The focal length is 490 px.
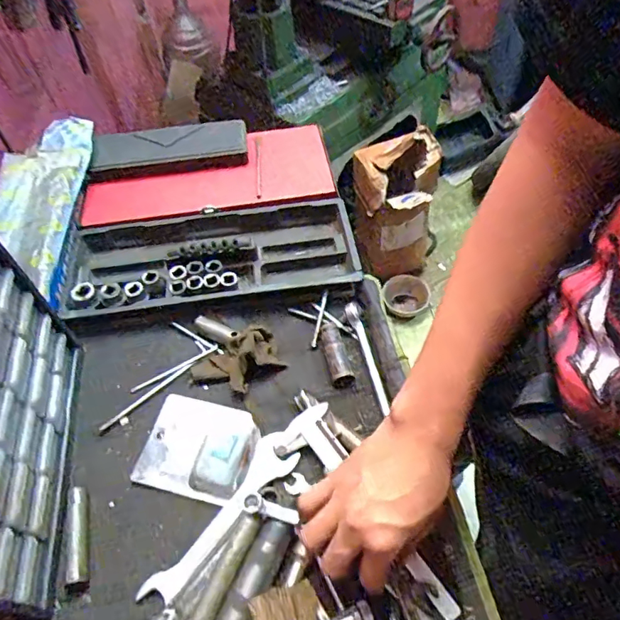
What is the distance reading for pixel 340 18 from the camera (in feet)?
4.128

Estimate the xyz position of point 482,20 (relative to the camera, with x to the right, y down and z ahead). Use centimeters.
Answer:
(69.5, -116.9, 198.3)

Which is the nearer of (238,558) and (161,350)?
(238,558)

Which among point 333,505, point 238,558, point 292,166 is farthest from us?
point 292,166

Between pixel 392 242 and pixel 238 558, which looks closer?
pixel 238 558

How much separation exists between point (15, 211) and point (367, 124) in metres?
1.035

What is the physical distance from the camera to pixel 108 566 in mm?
468

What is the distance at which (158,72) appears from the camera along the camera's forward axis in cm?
187.6

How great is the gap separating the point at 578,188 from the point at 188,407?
17.24 inches

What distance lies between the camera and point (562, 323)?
328 millimetres

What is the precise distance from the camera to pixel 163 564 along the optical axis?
465mm

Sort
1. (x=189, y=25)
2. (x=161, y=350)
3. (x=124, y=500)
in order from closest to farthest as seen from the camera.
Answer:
1. (x=124, y=500)
2. (x=161, y=350)
3. (x=189, y=25)

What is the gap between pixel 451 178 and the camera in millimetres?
1804

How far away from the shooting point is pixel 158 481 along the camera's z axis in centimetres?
51.5

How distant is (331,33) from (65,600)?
50.97 inches

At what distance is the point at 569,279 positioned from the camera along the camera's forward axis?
32.4cm

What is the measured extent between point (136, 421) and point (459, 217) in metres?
1.413

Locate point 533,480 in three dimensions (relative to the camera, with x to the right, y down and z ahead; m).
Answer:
(0.165, 0.126, 0.362)

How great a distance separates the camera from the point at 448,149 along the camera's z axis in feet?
5.785

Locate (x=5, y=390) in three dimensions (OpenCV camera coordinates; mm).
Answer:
(-274, 73, 443)

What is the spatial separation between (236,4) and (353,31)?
29.8cm

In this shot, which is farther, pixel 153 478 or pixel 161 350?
pixel 161 350

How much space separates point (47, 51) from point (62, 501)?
89.3cm
